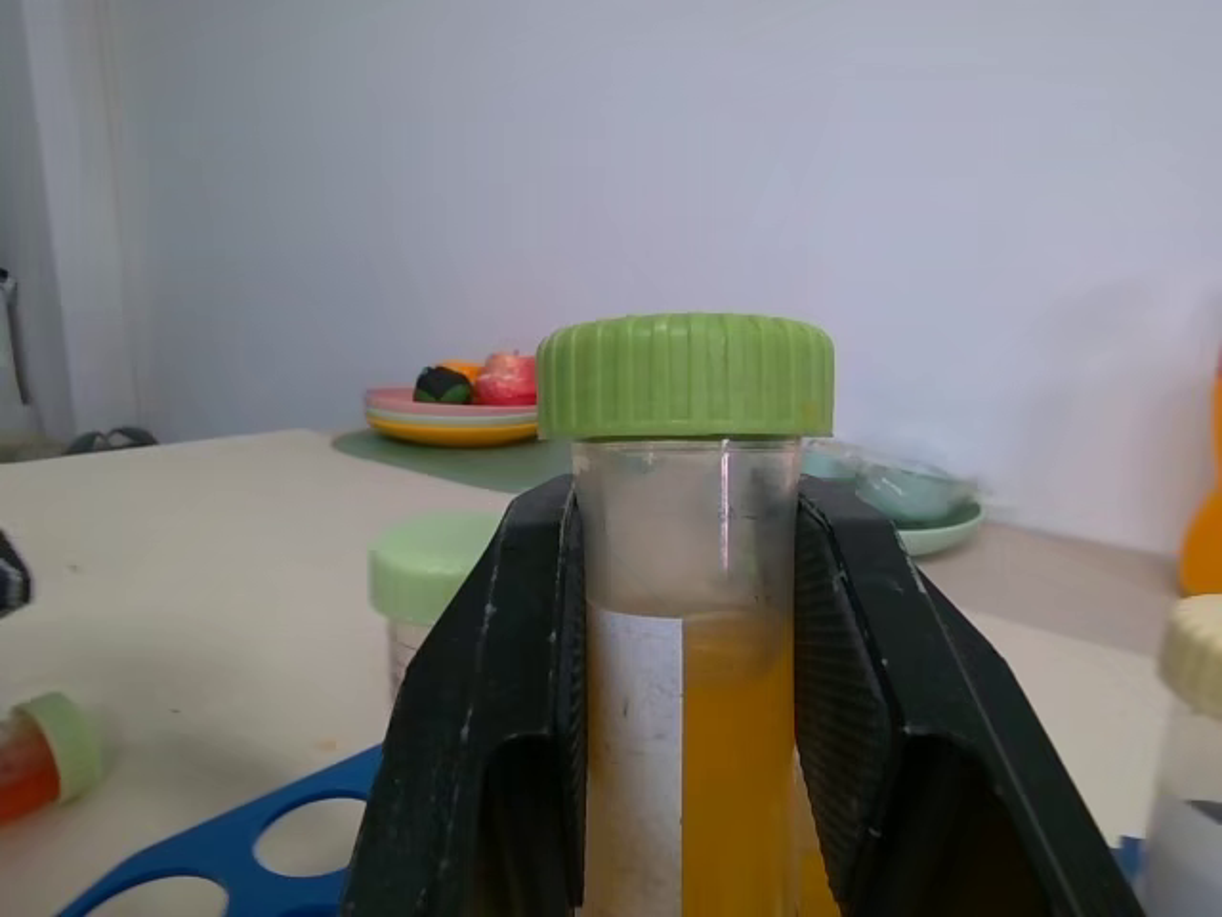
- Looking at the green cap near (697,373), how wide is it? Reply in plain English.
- For the green cap near (697,373), the width is 1.2 cm.
